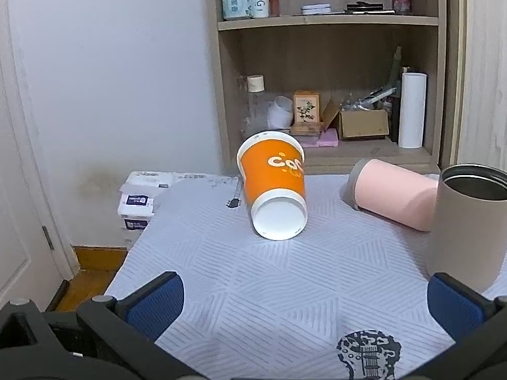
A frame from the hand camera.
Prompt: With x increasing rightward in the image, would sorting the list [the pink cup at x=394, y=192, the orange cup at x=269, y=158] by ascending x leave it unchanged?
Response: no

Prompt: With only the camera's flash as light, would the pink cup at x=394, y=192 receive more flash light than the taupe cup at x=476, y=202?
Response: no

Prompt: If the gripper traveled in a straight line from the camera to each object, which trip would be longer, the orange cup at x=269, y=158 or the taupe cup at x=476, y=202?
Response: the orange cup

Prompt: If a zoomed-in crop is centered on the orange cup at x=269, y=158 and I want it on the taupe cup at x=476, y=202 instead, which way do I slide the crop, right or left?
Response: right

Prompt: To stop the taupe cup at x=476, y=202 from being pushed sideways into the pink cup at x=394, y=192, which side of the taupe cup at x=476, y=202 should a stopper go on, left or right, as the camera sees it?
Response: left

